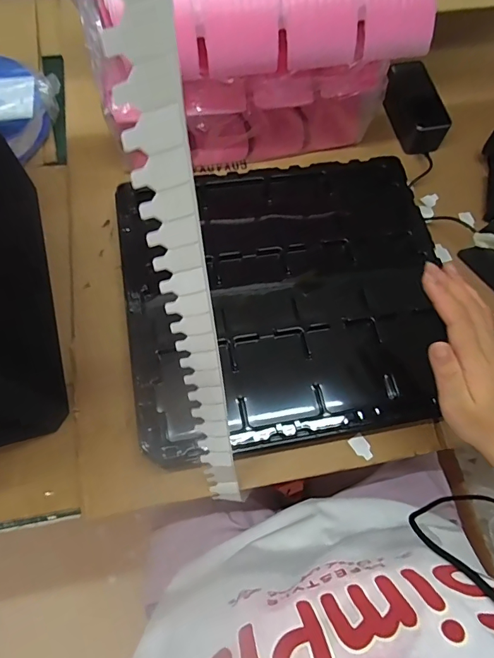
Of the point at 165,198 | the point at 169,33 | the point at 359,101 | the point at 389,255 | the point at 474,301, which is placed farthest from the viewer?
the point at 359,101

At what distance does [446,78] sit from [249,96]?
2.087 ft

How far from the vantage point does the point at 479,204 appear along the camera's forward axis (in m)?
0.599

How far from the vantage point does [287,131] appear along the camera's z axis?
577 mm

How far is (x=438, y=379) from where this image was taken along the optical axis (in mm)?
350

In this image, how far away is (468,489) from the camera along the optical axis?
72.1 centimetres

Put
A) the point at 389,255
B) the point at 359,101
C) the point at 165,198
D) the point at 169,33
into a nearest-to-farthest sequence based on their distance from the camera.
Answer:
the point at 165,198 → the point at 169,33 → the point at 389,255 → the point at 359,101

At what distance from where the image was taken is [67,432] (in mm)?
464

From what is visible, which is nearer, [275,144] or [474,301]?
[474,301]

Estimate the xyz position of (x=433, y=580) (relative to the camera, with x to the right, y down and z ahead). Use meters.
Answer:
(0.122, 0.165, 0.281)

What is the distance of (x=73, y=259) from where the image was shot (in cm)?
53.8

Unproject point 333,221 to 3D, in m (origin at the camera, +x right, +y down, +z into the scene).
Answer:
(0.108, -0.134, 0.535)

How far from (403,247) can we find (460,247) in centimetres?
9.3

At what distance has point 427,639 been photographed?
0.790 ft

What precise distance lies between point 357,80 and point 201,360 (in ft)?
1.311

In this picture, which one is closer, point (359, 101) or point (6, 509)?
point (6, 509)

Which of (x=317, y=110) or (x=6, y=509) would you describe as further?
(x=317, y=110)

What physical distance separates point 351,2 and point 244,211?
0.235 meters

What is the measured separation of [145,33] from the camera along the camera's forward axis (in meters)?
0.419

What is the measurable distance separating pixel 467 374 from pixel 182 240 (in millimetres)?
254

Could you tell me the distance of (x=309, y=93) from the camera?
522 mm

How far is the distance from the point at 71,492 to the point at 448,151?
700 millimetres

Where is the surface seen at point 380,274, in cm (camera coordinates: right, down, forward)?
(16.0, -6.5, 51.3)
